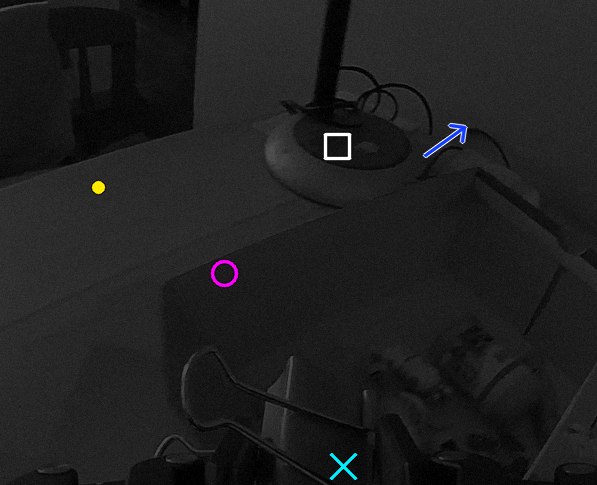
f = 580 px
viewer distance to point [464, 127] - 716 mm
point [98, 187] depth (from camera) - 526 mm
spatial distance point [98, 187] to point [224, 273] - 259 mm
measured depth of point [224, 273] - 325 mm
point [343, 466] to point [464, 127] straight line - 643 mm
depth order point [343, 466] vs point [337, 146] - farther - point [337, 146]
